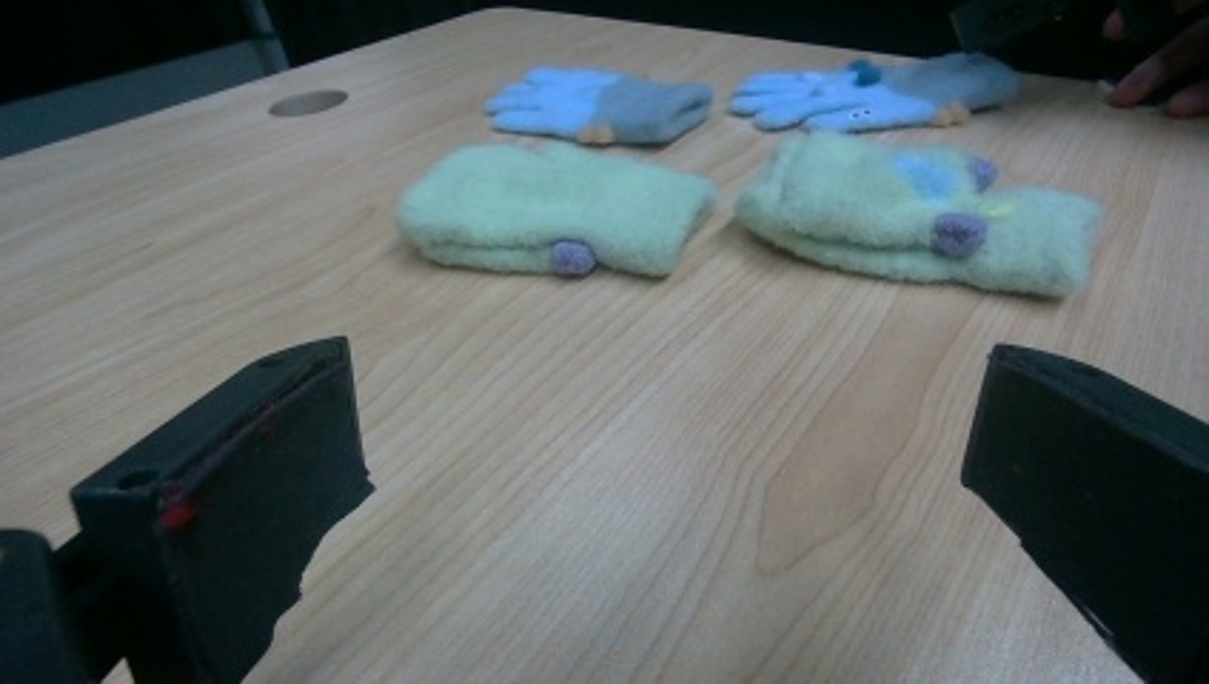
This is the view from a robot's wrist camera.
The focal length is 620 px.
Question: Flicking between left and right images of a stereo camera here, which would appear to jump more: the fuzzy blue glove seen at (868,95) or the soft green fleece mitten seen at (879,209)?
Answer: The soft green fleece mitten

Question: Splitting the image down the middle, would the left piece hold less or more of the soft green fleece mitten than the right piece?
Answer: Less

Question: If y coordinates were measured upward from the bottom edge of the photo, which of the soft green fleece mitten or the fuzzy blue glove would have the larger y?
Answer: The fuzzy blue glove

